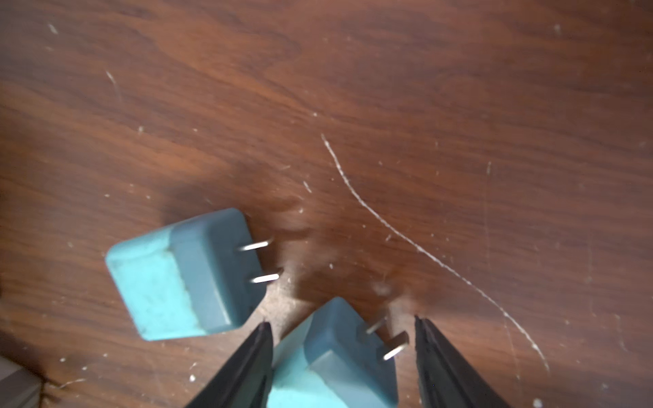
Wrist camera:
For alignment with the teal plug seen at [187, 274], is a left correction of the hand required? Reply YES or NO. YES
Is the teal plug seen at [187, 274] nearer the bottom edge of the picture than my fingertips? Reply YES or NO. NO
